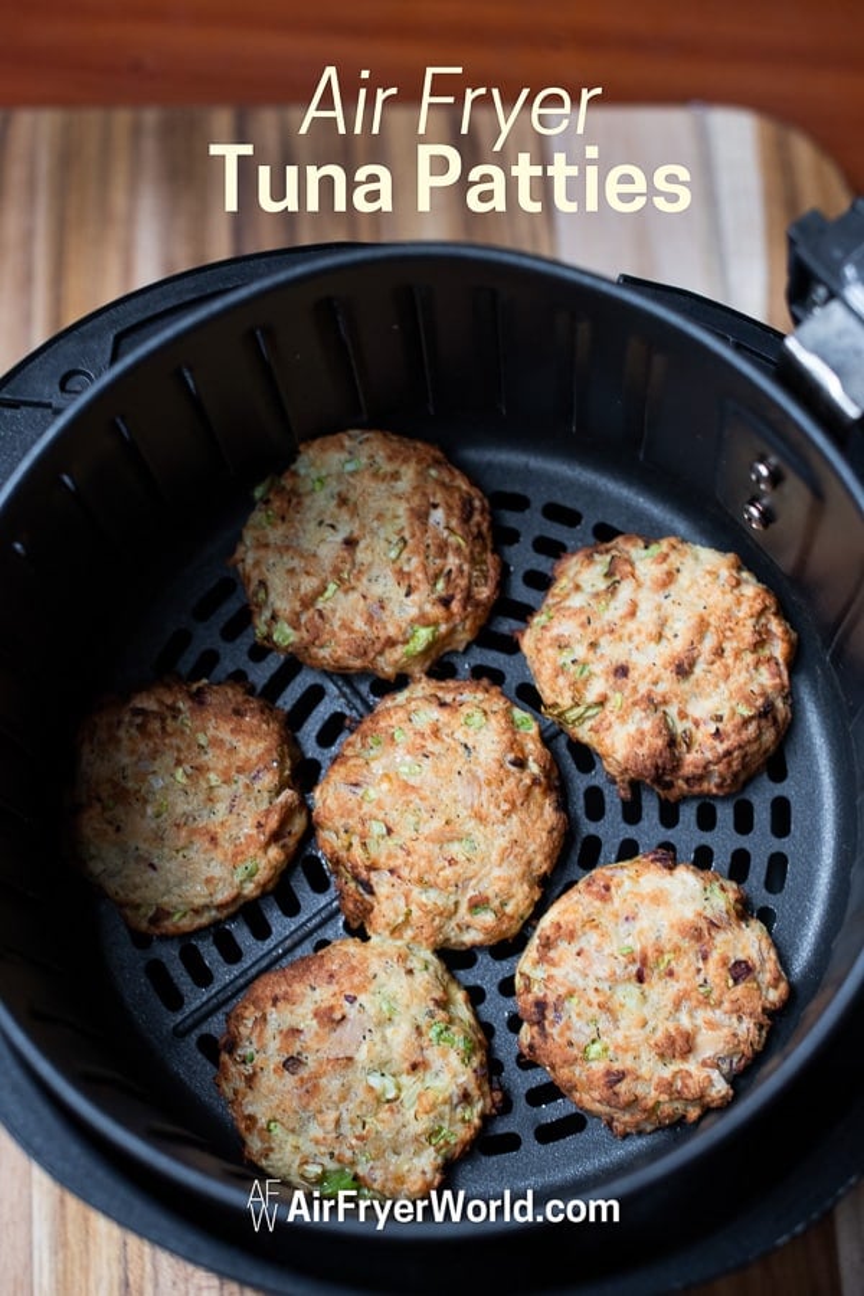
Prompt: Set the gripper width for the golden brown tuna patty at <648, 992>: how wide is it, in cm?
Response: 6.7 cm.

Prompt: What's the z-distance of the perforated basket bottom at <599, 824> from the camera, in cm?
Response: 55.8 cm.

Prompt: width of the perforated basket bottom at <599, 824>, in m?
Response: 0.204 m.

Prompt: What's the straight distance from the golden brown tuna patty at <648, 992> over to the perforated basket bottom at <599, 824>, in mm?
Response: 52 mm.

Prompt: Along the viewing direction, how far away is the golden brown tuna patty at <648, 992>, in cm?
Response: 52.7 cm.

